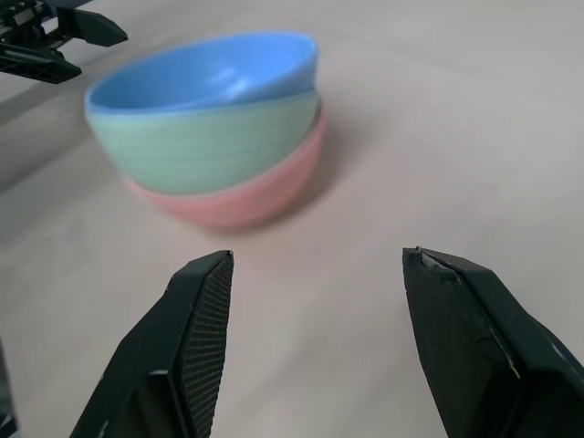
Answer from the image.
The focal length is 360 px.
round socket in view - No
camera-to-green bowl at [211, 140] distance - 17cm
